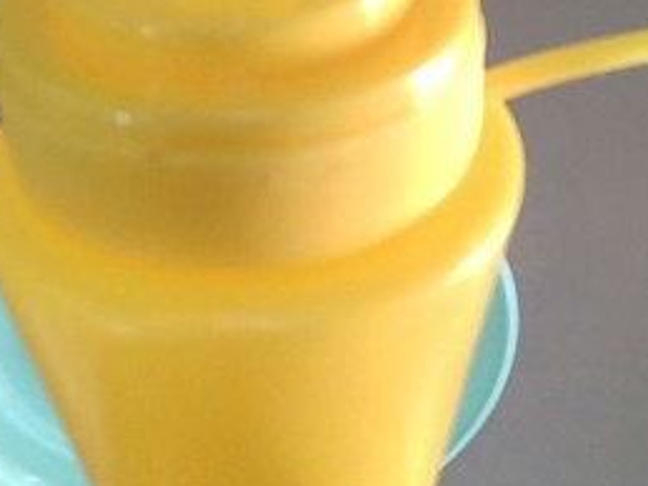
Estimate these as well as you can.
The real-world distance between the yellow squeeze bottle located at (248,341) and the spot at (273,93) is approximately 1.9cm.
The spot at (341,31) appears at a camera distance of 6.9cm.
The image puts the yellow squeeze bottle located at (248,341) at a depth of 7.2cm.
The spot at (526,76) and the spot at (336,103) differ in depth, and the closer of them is the spot at (336,103).
